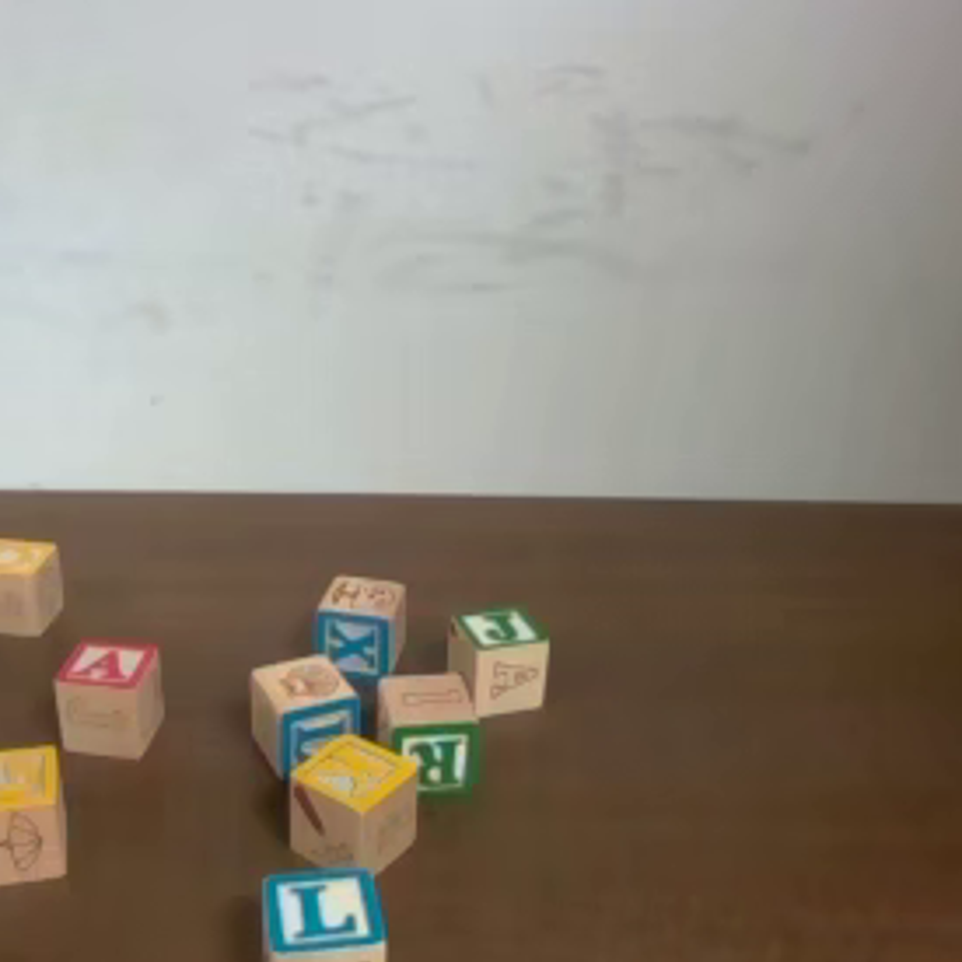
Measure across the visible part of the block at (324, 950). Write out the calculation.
Actual size ~ 3.1 cm
Opposite edges: (269, 954), (387, 946)
Size in the image = sqrt((387 - 269)**2 + (954 - 946)**2) = 118 px
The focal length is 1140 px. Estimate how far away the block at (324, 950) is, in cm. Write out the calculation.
Distance from the camera = focal length * actual size / size in the image = 1140 * 3.1 / 118 = 29.9 cm
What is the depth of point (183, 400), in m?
0.608
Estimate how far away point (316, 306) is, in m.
0.584
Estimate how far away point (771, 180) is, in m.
0.555
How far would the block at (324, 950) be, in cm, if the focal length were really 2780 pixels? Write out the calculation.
Distance from the camera = focal length * actual size / size in the image = 2780 * 3.1 / 118 = 73.0 cm
